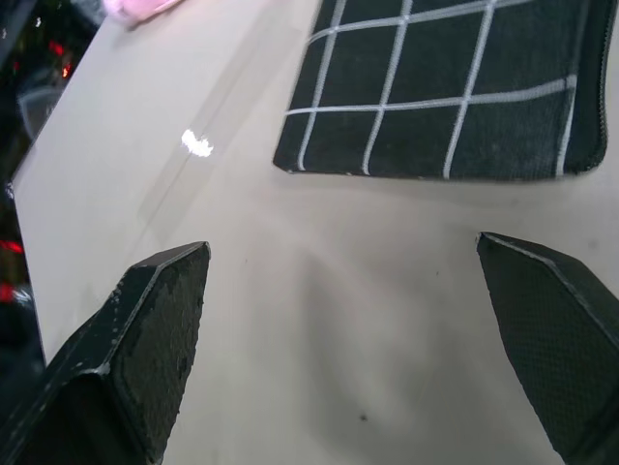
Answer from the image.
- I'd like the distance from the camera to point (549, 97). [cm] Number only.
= 10.6
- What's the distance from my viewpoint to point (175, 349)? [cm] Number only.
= 7.5
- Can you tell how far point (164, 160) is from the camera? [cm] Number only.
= 25.7
